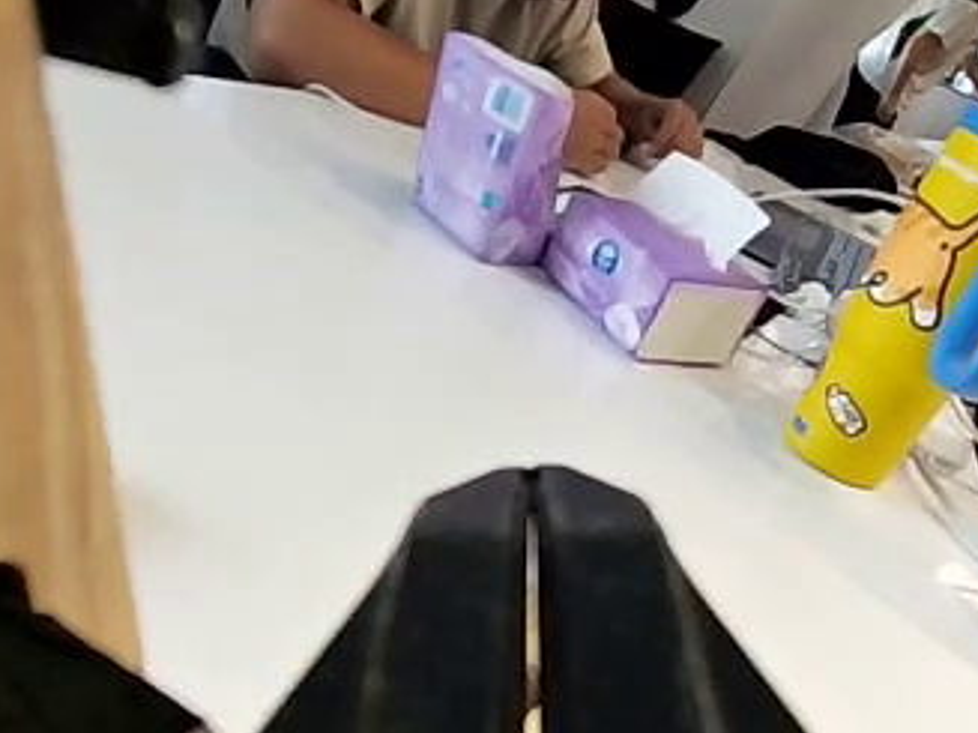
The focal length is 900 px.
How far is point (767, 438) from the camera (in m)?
0.554
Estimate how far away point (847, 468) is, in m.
0.535
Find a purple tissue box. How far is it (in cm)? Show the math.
Location: (500, 109)
Edge pixels: (472, 252), (513, 59)
Size in pixels = √((513 - 472)² + (252 - 59)²) = 197 px
Physical size ≈ 12.3 cm
Depth = focal length × physical size / size in pixels = 900 × 12.3 / 197 = 56.2 cm
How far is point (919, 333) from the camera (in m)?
0.488
